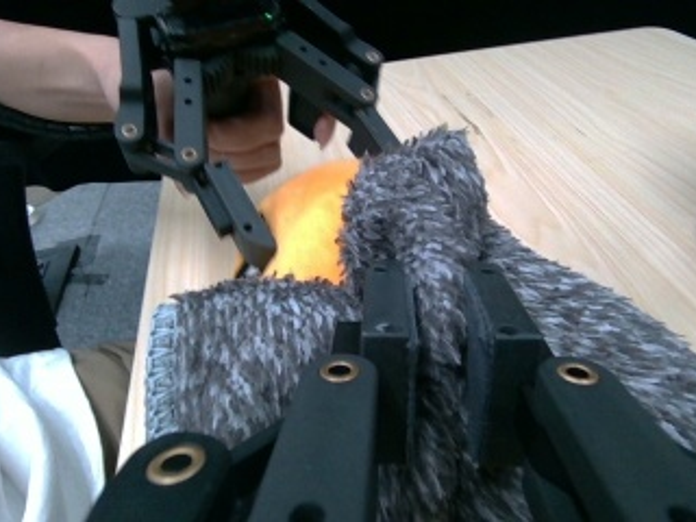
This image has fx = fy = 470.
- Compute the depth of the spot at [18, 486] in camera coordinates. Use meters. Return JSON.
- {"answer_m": 0.263}
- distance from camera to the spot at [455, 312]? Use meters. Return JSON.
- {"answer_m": 0.085}
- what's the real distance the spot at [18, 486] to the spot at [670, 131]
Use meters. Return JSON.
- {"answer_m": 0.513}
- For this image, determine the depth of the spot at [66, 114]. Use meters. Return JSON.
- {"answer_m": 0.317}
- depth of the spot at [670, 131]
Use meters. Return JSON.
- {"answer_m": 0.375}
